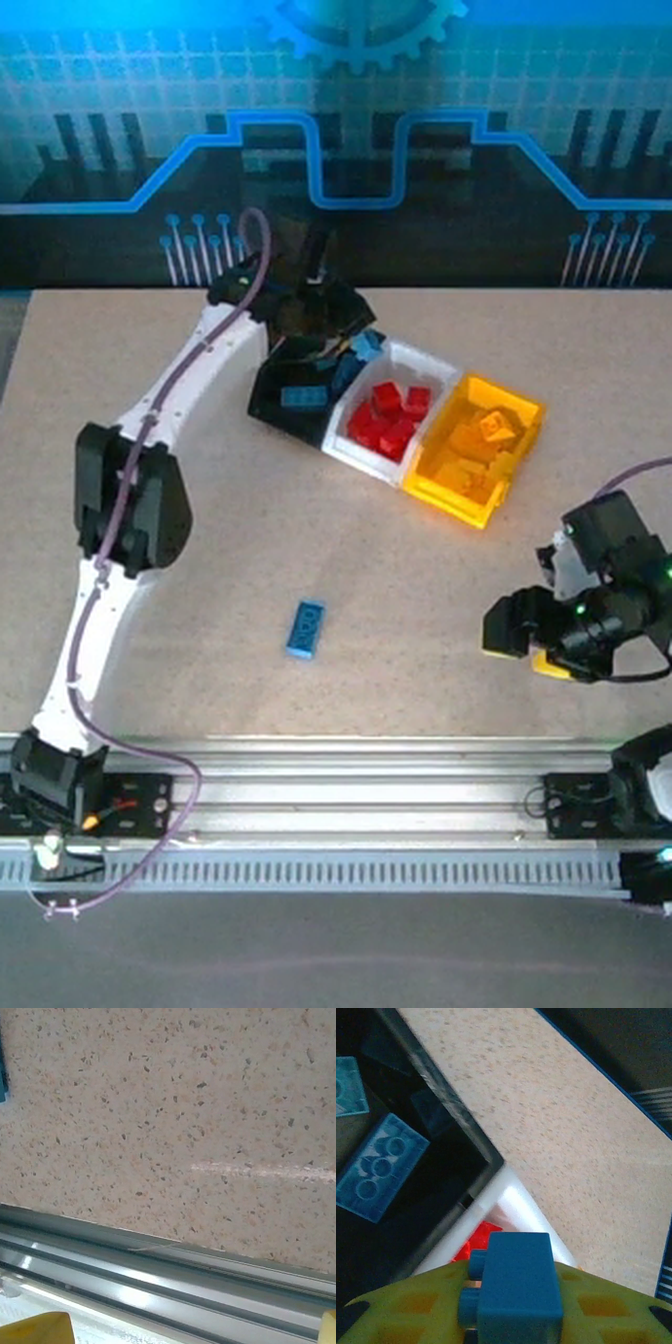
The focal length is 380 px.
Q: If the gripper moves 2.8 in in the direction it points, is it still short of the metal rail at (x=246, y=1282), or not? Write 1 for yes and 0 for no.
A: 1
